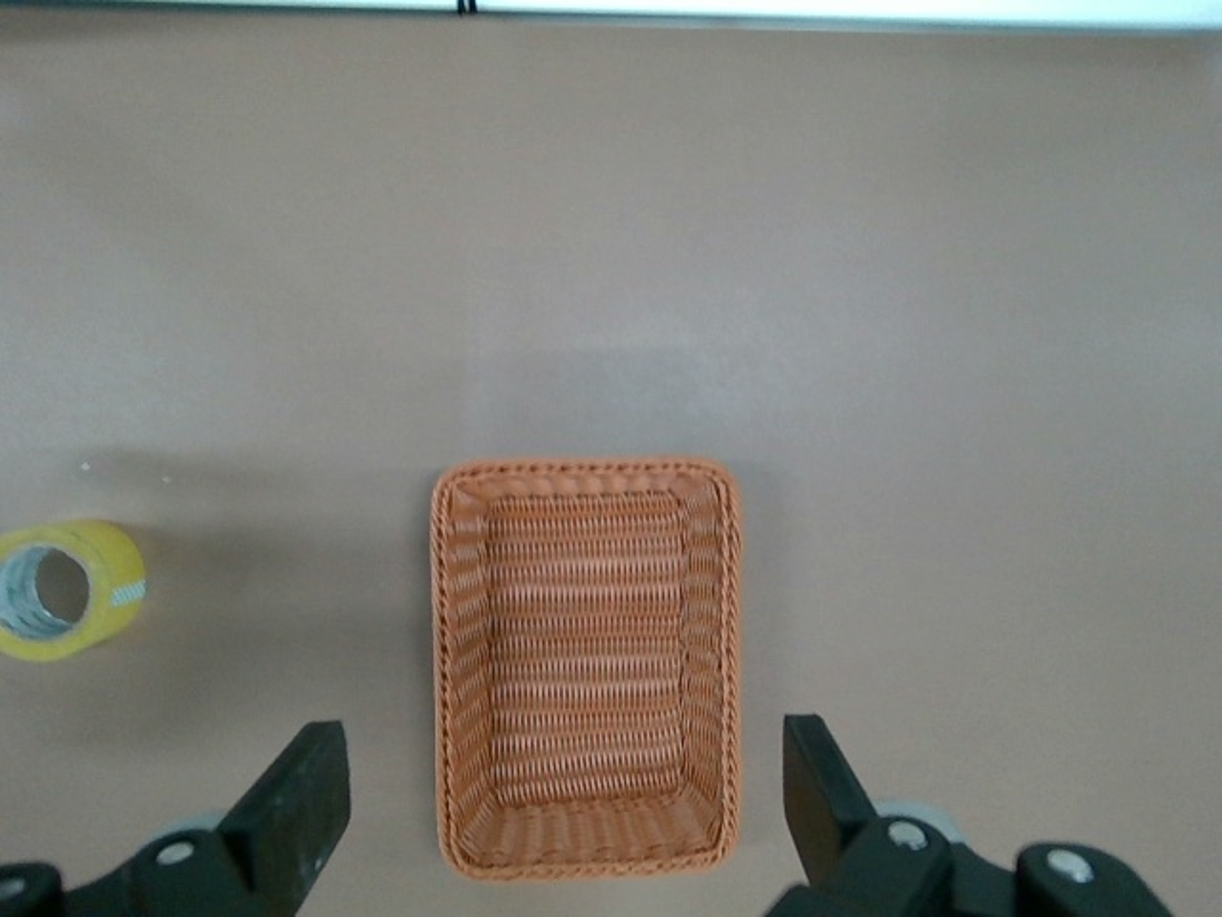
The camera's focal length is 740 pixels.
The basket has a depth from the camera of 59.9 cm.
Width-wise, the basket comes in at 24.3 cm.
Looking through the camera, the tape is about 59.0 cm away.
